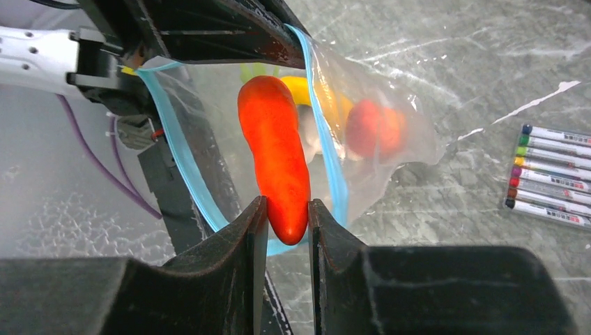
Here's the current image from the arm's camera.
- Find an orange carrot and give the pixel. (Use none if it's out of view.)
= (275,154)
